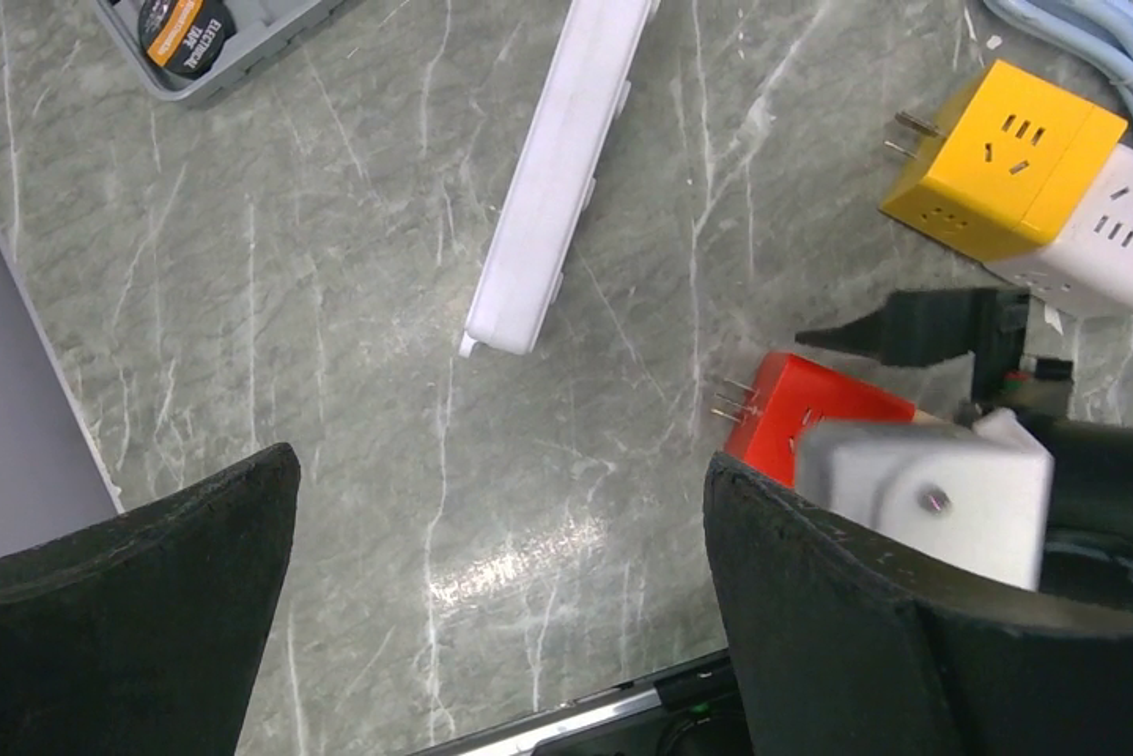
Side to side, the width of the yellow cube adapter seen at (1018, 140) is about 3.4 inches.
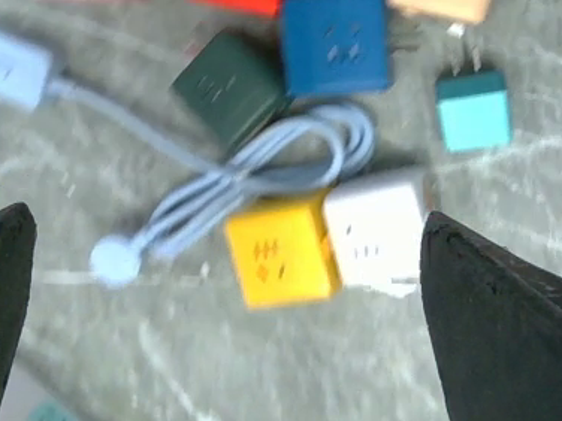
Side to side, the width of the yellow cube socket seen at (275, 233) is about 2.5 inches.
